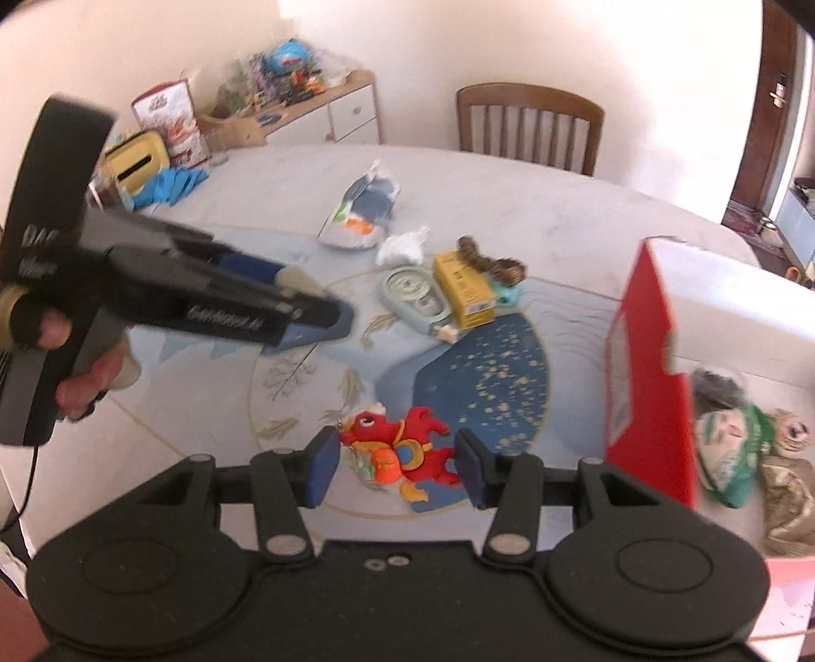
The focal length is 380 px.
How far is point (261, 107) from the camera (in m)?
0.955
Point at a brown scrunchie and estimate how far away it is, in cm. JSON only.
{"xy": [510, 272], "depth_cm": 31.2}
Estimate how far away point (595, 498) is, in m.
0.069
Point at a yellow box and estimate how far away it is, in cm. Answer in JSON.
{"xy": [471, 297], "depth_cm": 30.3}
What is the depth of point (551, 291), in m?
0.343
